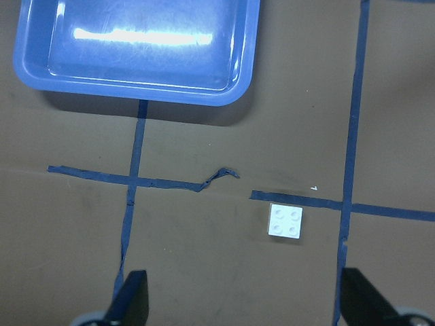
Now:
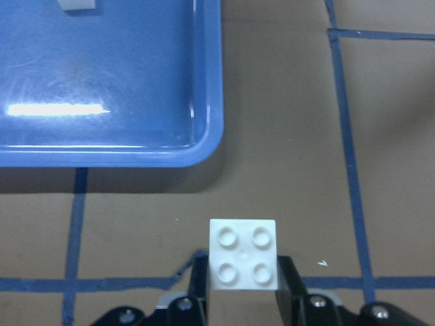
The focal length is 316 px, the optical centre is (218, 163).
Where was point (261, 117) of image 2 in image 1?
[285, 69]
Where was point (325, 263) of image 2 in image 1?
[316, 189]
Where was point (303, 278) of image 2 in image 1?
[297, 196]
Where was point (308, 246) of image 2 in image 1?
[306, 176]
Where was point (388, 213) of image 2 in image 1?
[377, 158]
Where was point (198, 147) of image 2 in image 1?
[230, 92]
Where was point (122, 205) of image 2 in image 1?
[171, 130]
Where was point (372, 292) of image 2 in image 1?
[348, 213]
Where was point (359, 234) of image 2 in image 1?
[348, 172]
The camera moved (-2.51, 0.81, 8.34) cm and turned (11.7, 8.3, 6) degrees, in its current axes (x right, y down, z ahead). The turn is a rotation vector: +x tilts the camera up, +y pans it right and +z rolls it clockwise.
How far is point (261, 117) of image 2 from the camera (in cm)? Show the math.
In image 1: (285, 69)
Lens distortion: small
Without the rotation = (285, 69) rotated by (-11.7, -8.3, -6) degrees = (230, 133)
Shift in x = 230 - 261 = -31 px
Pixels from centre = 230 - 218 = 12 px
Depth = (focal length * move right - pixels from centre * move ahead) / shift = (316 * (-2.51) - 12 * 8.34) / (-31) = (-793.16 - 100.08) / (-31) = -893.24 / (-31) = 28.8 cm
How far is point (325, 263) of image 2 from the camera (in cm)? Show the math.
In image 1: (316, 189)
Lens distortion: small
Without the rotation = (316, 189) rotated by (-11.7, -8.3, -6) degrees = (276, 246)
Shift in x = 276 - 325 = -49 px
Pixels from centre = 276 - 218 = 58 px
Depth = (focal length * move right - pixels from centre * move ahead) / shift = (316 * (-2.51) - 58 * 8.34) / (-49) = (-793.16 - 483.72) / (-49) = -1276.88 / (-49) = 26.1 cm
